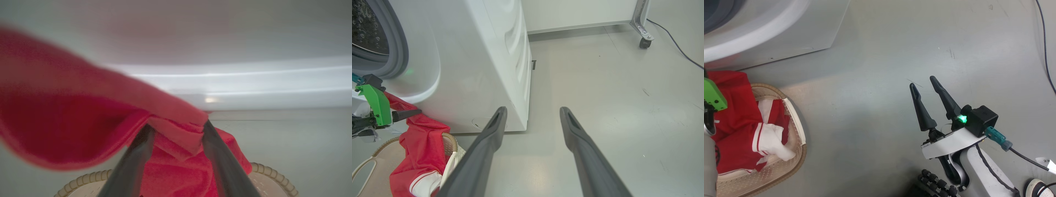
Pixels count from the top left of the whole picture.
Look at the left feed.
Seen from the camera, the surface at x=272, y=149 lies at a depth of 10.9 inches.
